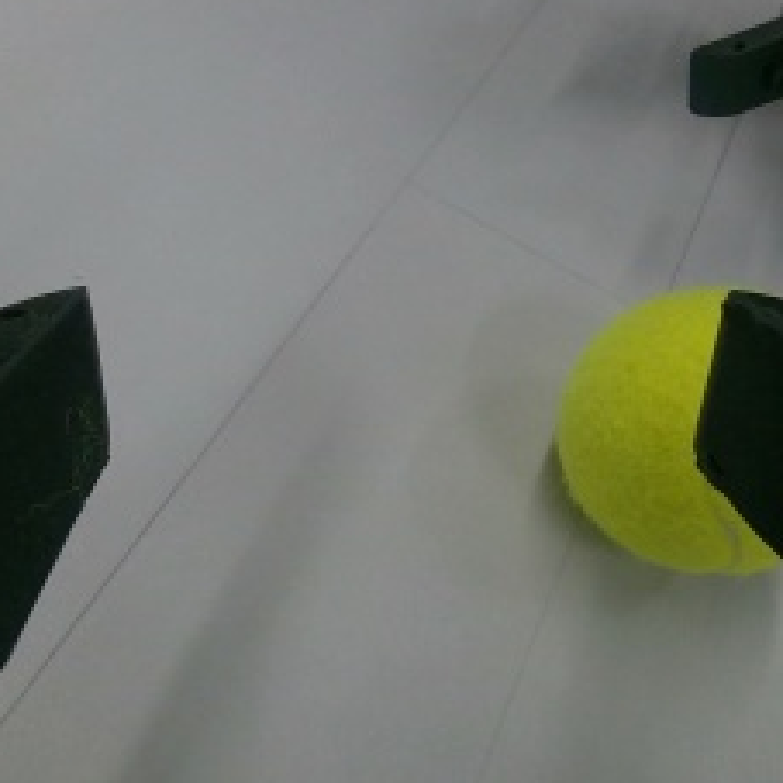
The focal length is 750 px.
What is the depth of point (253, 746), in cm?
15.6
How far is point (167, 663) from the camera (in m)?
0.161
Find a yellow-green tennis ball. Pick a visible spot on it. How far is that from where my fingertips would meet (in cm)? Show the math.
Where the fingertips would meet: at (387, 364), depth ≈ 10.8 cm
Yellow-green tennis ball: at (643, 491), depth ≈ 15.7 cm
Ahead = object depth - fingertip depth = 15.7 - 10.8 = 4.9 cm
Right of the fingertips ≈ 5.6 cm
Down from the fingertips ≈ 2.4 cm
Distance = sqrt(ahead^2 + right^2 + down^2) = sqrt(4.9^2 + 5.6^2 + 2.4^2) = 7.8 cm
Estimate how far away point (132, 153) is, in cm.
22.9
